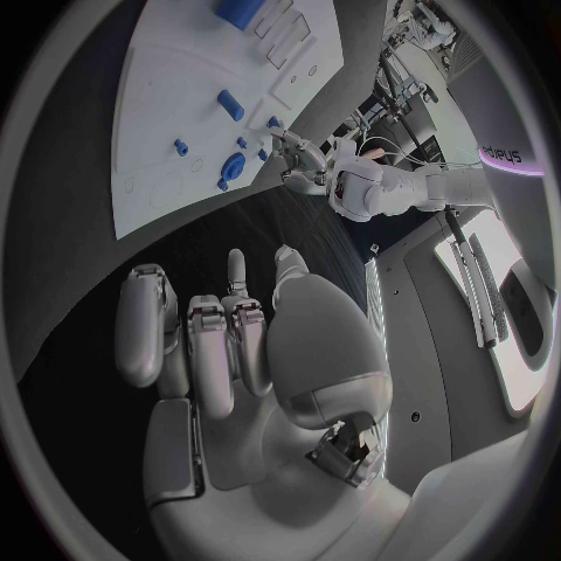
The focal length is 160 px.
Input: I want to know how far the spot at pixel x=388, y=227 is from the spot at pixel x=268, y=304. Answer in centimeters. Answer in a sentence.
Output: The real-world distance between the spot at pixel x=388, y=227 and the spot at pixel x=268, y=304 is approximately 296.8 cm.
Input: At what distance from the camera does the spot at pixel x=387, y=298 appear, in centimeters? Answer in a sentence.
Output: The camera is separated from the spot at pixel x=387, y=298 by 187.1 cm.
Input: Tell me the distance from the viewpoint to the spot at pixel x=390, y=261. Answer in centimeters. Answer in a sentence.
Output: The camera sees the spot at pixel x=390, y=261 at a depth of 233.3 cm.
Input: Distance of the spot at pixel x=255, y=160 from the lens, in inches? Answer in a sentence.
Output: In this image, the depth of the spot at pixel x=255, y=160 is roughly 14.3 in.
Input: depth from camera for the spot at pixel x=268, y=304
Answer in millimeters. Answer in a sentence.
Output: The range from the camera to the spot at pixel x=268, y=304 is 739 mm.
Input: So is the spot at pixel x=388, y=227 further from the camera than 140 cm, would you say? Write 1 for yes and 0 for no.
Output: 1
